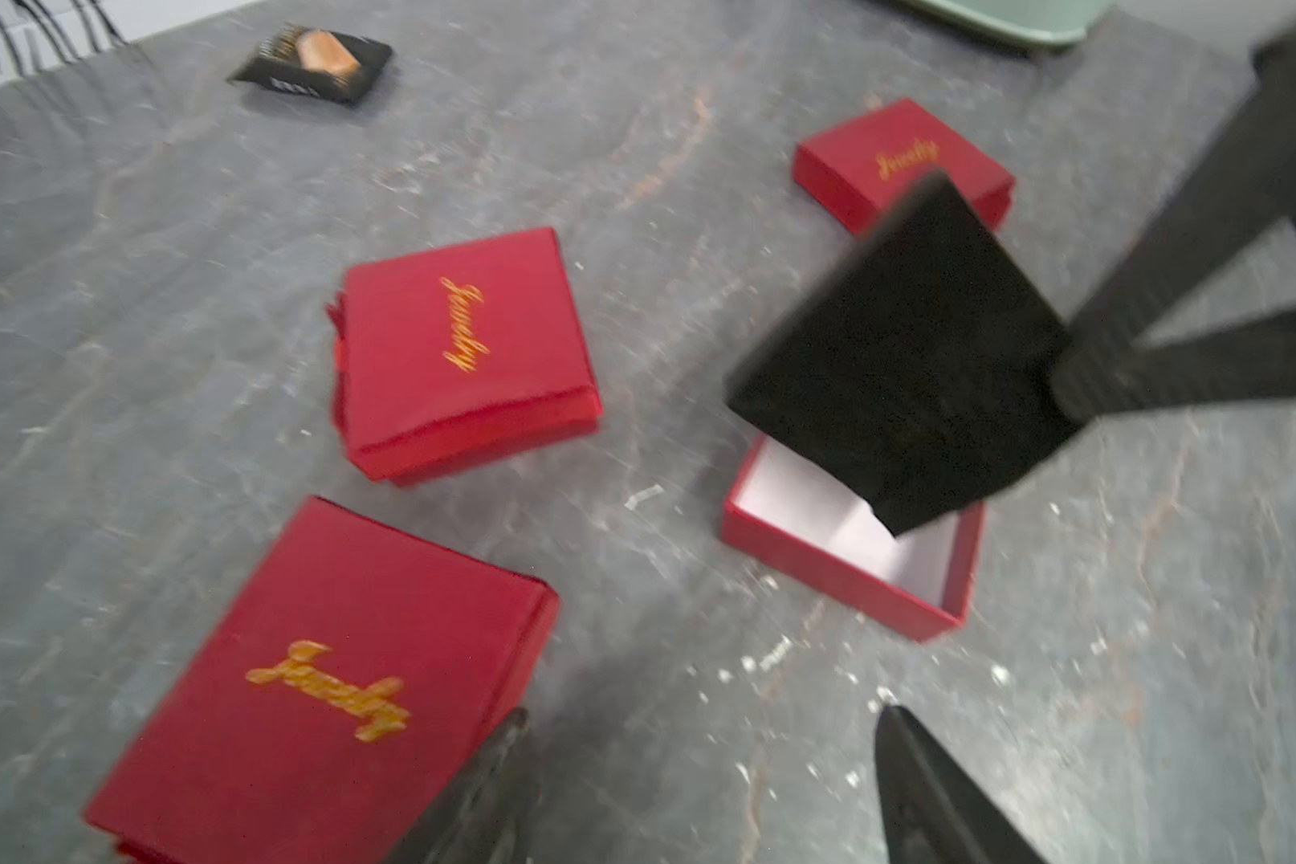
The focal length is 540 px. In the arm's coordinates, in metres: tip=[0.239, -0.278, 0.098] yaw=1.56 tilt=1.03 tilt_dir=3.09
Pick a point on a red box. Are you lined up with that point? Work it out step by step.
Red box: at (465, 385)
Spot straight below the gripper: (685, 752)
Offset right in the picture: about -0.081 m
Offset up in the picture: about 0.104 m
Picture right, in the arm's axes = (cos(yaw), sin(yaw)) = (cos(1.56), sin(1.56)) = (0.011, 1.000)
Picture up, in the arm's axes = (-sin(yaw), cos(yaw)) = (-1.000, 0.011)
Move = offset right * picture right + offset up * picture up = -0.081 * (0.011, 1.000) + 0.104 * (-1.000, 0.011) = (-0.105, -0.080) m
Goal = tip + move = (0.239, -0.278) + (-0.105, -0.080) = (0.134, -0.358) m
Length of the move = sqrt((-0.105)^2 + (-0.080)^2) = 0.132 m
Lined up (within 0.02 m)? 0.132 >= 0.02, so no
